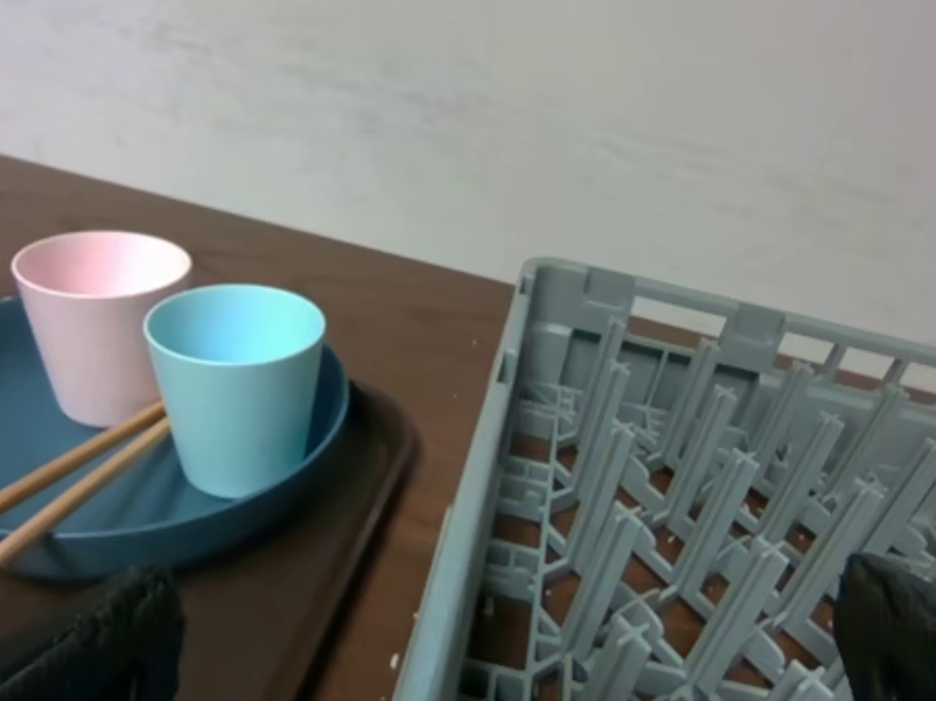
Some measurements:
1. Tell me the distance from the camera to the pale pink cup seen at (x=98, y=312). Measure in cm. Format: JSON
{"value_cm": 29.3}
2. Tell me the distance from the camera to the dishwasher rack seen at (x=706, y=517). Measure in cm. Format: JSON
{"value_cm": 31.6}
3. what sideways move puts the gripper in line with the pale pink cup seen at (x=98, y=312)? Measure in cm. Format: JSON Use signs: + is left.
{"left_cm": 17.4}
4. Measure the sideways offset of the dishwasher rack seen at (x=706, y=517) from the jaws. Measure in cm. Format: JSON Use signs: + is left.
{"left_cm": -10.0}
